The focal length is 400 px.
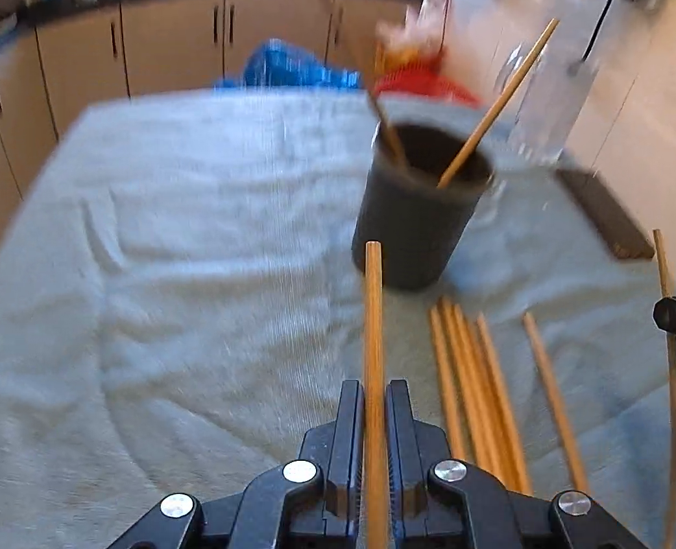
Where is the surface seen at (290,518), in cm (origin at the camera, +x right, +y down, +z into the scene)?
(-1.0, 4.9, 6.9)

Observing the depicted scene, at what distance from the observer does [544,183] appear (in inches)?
17.30

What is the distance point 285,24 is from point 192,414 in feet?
4.415

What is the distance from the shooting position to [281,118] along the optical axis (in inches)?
17.94

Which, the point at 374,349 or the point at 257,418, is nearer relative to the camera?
the point at 374,349

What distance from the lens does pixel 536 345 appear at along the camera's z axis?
26.8cm

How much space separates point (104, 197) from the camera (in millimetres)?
329

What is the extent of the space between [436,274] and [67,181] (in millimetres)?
376

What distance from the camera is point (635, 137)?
0.497 m

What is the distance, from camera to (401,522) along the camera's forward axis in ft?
0.218

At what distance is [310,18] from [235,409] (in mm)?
1352

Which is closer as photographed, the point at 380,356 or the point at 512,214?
the point at 380,356

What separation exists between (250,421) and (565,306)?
0.268 m

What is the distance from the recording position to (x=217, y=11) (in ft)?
3.562

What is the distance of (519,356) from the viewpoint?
0.263 meters

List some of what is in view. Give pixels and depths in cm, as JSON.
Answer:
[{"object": "wooden chopstick", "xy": [372, 323], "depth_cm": 14.3}, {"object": "grey towel", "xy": [170, 260], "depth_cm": 28.6}, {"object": "dark utensil cup", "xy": [416, 219], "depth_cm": 24.1}]

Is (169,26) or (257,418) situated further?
(169,26)

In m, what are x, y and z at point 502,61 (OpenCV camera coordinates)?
(0.398, -0.541, 0.836)
